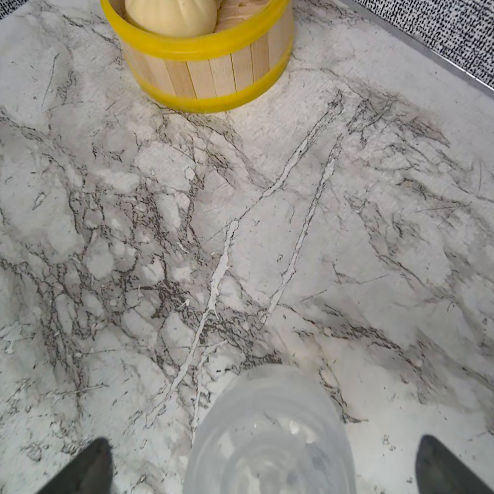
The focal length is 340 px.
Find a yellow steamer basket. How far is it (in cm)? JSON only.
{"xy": [212, 72], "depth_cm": 27.4}
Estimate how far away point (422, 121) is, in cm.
30.0
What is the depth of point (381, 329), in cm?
24.5
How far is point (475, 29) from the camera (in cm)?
30.2
